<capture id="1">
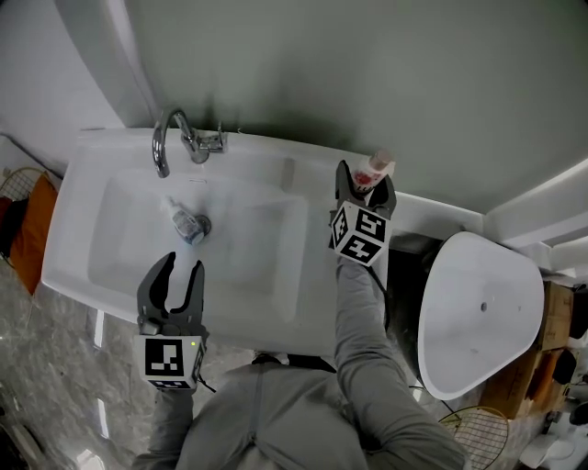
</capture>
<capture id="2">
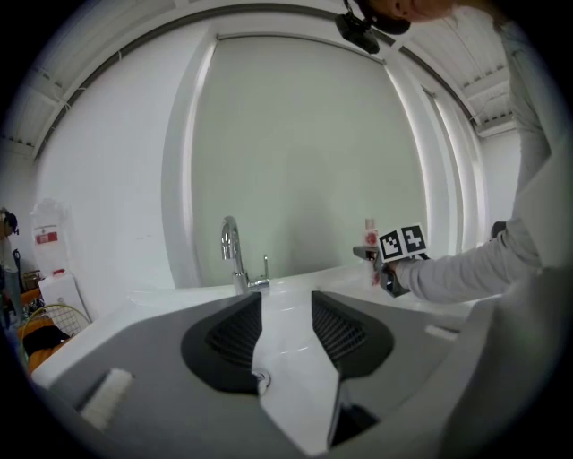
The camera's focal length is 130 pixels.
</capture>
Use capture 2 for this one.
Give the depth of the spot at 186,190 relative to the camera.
48.5cm
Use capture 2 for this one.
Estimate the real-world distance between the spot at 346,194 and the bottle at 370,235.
31.6cm
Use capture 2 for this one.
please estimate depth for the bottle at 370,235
35.4cm
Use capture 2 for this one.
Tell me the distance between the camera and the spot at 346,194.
60.9cm
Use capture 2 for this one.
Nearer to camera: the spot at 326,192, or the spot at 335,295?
the spot at 335,295
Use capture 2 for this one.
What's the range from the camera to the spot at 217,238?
52.1cm
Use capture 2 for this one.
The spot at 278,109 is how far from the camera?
54.6cm
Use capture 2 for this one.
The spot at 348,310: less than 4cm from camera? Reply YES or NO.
NO
